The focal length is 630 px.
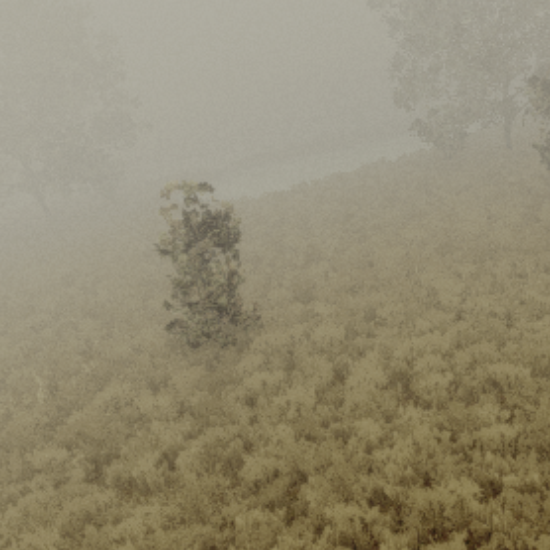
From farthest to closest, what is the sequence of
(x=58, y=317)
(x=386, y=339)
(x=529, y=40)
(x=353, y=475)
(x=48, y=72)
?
(x=48, y=72), (x=529, y=40), (x=58, y=317), (x=386, y=339), (x=353, y=475)

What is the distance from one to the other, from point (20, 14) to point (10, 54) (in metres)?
2.82

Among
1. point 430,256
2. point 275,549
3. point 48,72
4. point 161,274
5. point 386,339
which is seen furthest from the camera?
point 48,72

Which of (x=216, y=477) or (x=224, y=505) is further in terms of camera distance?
(x=216, y=477)

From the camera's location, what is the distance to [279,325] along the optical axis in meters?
14.5

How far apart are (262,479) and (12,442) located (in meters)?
4.69

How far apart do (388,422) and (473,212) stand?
11618 millimetres

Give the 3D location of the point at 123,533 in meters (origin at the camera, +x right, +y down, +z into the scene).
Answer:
(-1.73, 3.15, 8.27)

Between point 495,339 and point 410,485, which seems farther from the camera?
point 495,339

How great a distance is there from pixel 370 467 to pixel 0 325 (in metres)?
14.2

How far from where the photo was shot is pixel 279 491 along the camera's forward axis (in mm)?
7862

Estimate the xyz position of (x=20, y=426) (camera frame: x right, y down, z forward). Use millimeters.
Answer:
(-3886, 2442, 11297)

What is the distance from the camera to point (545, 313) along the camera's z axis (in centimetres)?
1136

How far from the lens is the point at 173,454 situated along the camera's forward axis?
10.1 meters

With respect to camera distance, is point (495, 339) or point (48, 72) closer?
point (495, 339)

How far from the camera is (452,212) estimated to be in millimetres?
21127

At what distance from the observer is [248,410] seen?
34.4 feet

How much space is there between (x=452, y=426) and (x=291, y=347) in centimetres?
502

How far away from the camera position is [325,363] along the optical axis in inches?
435
